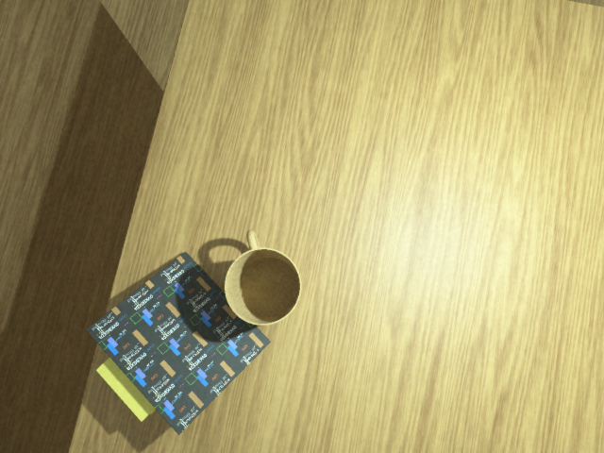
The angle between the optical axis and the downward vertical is 8°.
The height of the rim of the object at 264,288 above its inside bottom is 100 mm.
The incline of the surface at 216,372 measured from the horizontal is 22°.
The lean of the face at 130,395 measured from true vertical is 90°.
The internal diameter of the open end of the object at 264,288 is 86 mm.
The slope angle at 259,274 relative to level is 0°.
